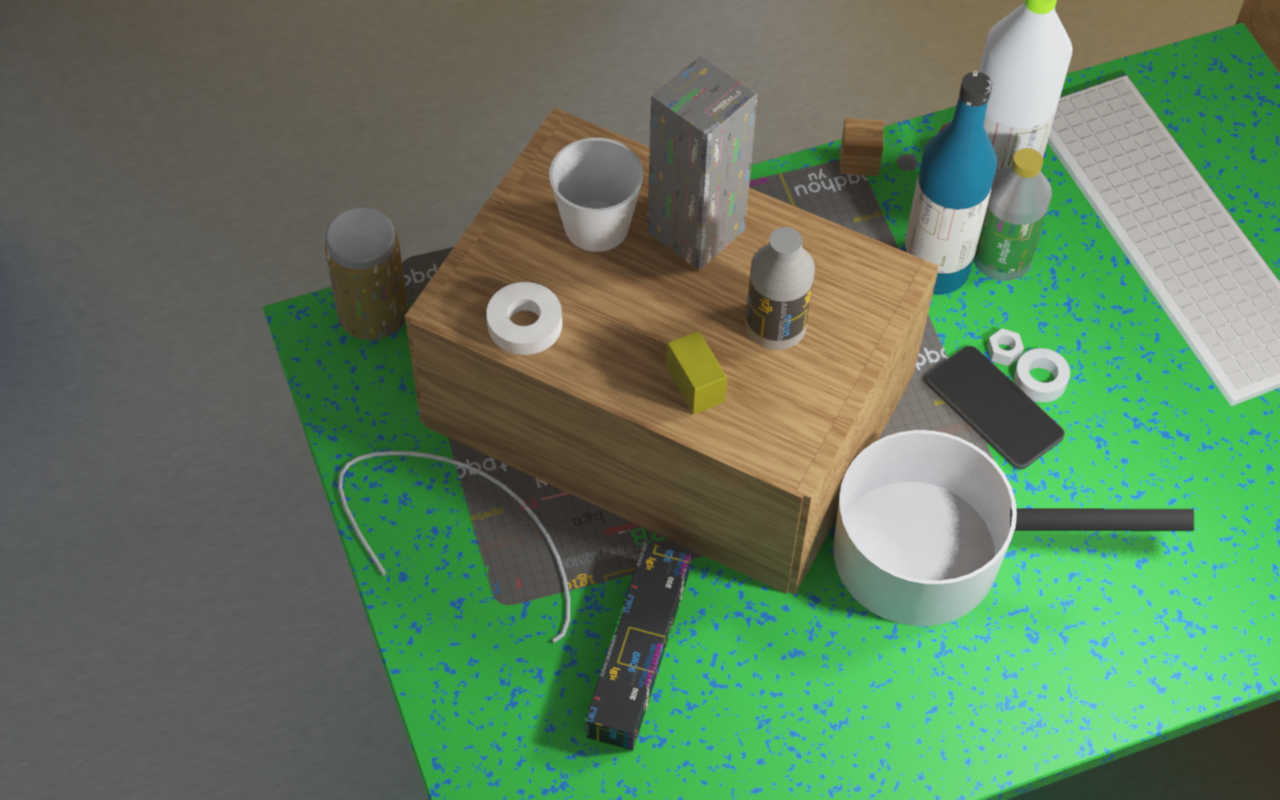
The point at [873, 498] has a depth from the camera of 2.08 m.
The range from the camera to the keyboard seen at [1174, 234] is 2.25 m.
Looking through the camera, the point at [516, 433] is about 2.03 m away.
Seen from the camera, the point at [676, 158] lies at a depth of 1.89 m.
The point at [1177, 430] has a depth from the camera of 2.13 m.
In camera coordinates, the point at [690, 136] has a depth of 1.85 m.
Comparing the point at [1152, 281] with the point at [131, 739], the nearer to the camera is the point at [1152, 281].
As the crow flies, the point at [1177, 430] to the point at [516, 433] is 0.69 m.
